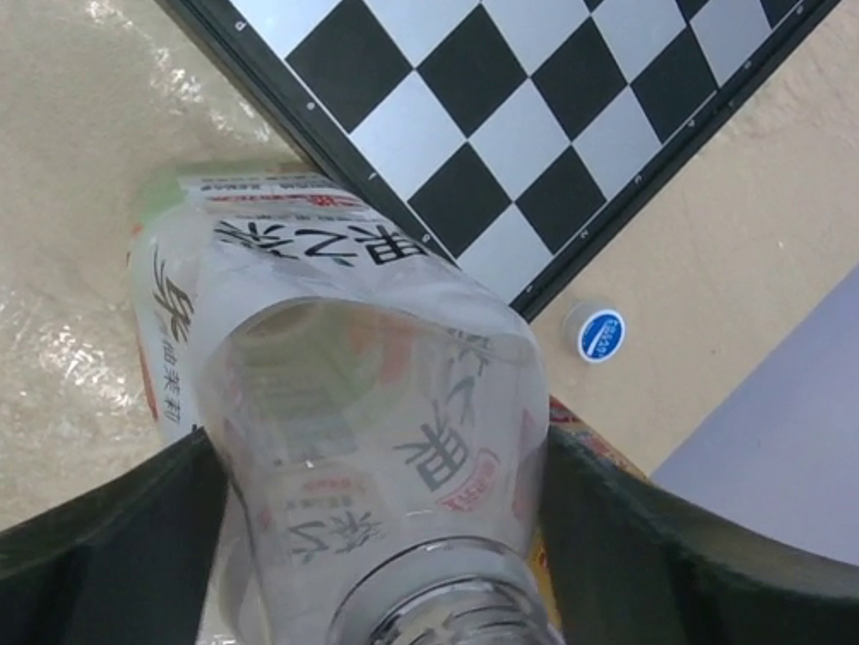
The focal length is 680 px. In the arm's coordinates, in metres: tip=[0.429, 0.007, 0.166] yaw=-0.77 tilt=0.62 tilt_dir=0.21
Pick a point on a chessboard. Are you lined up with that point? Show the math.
Chessboard: at (503, 91)
Where the gripper would land if lowered vertically: (376, 440)
Offset right in the image ≈ 0.103 m
Offset up in the image ≈ 0.073 m
Image right, in the arm's axes = (cos(yaw), sin(yaw)) = (cos(-0.77), sin(-0.77)) = (0.718, -0.696)
Image up, in the arm's axes = (-sin(yaw), cos(yaw)) = (0.696, 0.718)
Move = offset right × image right + offset up × image up = 0.103 × (0.718, -0.696) + 0.073 × (0.696, 0.718) = (0.125, -0.019) m
Target = tip + move = (0.429, 0.007) + (0.125, -0.019) = (0.554, -0.012) m
Length of the move = √(0.125² + (-0.019)²) = 0.126 m
Lined up (within 0.02 m)? 0.126 ≥ 0.02, so no
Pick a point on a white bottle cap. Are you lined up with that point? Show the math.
White bottle cap: at (596, 331)
Where the gripper would land if lowered vertically: (376, 440)
Offset right in the image ≈ 0.172 m
Offset up in the image ≈ -0.039 m (measured in the arm's xy plane; from this camera angle, the point appears above the landing spot)
Image right, in the arm's axes = (cos(yaw), sin(yaw)) = (cos(-0.77), sin(-0.77)) = (0.718, -0.696)
Image up, in the arm's axes = (-sin(yaw), cos(yaw)) = (0.696, 0.718)
Move = offset right × image right + offset up × image up = 0.172 × (0.718, -0.696) + (-0.039) × (0.696, 0.718) = (0.096, -0.148) m
Target = tip + move = (0.429, 0.007) + (0.096, -0.148) = (0.525, -0.141) m
Length of the move = √(0.096² + (-0.148)²) = 0.176 m
Lined up (within 0.02 m)? 0.176 ≥ 0.02, so no
